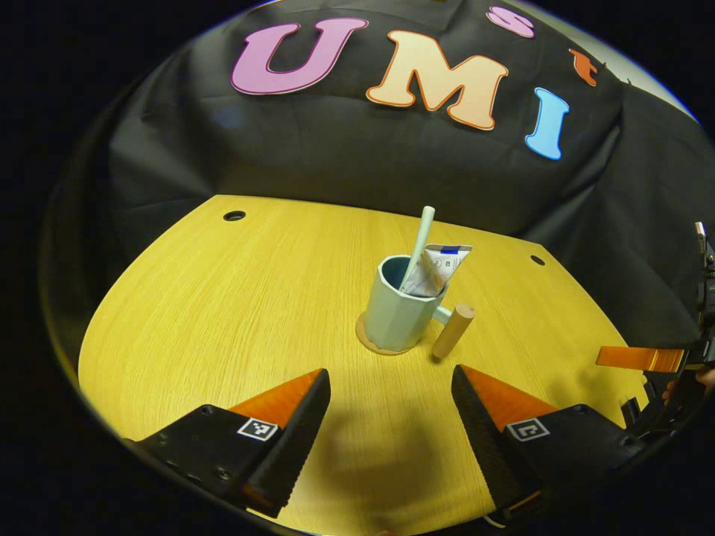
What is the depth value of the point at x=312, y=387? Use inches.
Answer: 4.6 inches
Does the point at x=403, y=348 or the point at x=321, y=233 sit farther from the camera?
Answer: the point at x=321, y=233
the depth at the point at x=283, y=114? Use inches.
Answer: 16.6 inches
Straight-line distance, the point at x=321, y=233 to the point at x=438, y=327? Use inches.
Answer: 12.3 inches
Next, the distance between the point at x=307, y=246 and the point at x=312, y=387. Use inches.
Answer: 14.1 inches
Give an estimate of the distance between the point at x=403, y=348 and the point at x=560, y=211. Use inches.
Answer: 33.5 inches
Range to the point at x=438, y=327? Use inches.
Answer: 12.7 inches
